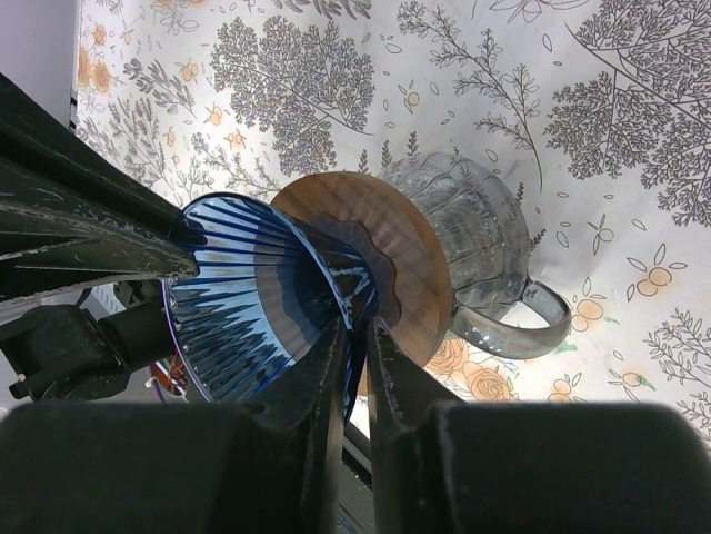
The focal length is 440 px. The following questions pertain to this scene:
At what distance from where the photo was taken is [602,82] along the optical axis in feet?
0.67

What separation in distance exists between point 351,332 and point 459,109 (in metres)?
0.17

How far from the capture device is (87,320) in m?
0.40

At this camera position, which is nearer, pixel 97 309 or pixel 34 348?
pixel 34 348

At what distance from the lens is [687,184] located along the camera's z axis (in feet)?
0.65

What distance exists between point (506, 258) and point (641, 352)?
0.279 feet

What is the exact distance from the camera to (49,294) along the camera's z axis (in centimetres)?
15.8

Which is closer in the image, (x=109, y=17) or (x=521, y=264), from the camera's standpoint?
(x=521, y=264)

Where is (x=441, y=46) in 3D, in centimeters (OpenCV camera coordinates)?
(4.6, -12.6, 24.2)

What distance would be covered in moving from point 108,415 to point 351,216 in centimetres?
14.5

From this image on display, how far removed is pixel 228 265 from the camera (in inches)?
7.08

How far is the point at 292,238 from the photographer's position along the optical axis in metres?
0.18

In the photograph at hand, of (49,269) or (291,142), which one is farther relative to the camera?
(291,142)

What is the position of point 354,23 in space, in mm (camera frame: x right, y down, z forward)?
(-3, -153, 267)

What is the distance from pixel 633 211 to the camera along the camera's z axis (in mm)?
212

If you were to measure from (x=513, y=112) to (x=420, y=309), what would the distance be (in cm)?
13.2

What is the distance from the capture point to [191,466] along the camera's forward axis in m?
0.04
